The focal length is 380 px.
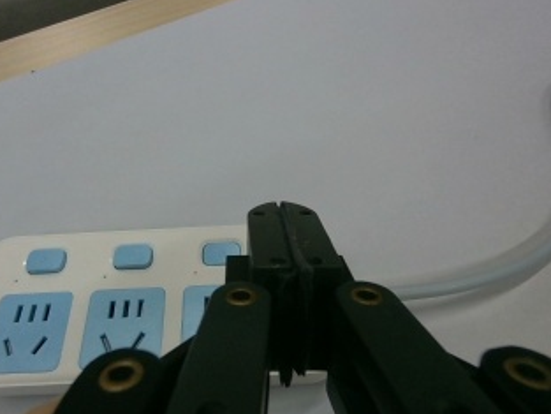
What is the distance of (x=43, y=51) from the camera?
348 millimetres

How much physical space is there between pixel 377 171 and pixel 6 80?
299 mm

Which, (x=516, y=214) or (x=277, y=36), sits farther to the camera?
(x=277, y=36)

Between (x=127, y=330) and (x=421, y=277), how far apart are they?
151mm

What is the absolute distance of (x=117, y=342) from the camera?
156 mm

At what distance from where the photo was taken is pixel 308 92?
0.290 metres

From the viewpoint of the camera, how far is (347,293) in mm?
74

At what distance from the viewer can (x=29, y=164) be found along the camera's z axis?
24.5 centimetres

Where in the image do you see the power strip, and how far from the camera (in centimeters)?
(50, 303), 16.4 centimeters

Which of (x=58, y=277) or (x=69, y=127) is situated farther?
(x=69, y=127)

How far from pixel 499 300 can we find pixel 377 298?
0.166 metres

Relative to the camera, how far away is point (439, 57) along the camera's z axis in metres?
0.317

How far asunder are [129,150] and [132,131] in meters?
0.018

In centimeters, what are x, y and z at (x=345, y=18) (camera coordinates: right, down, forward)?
(6.2, -16.9, 34.6)

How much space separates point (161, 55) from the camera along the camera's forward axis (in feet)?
1.028

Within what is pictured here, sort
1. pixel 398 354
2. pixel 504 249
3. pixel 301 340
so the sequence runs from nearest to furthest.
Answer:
pixel 398 354
pixel 301 340
pixel 504 249

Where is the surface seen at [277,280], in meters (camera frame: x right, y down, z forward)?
(0.000, 0.016, 0.082)

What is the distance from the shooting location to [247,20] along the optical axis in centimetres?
34.3
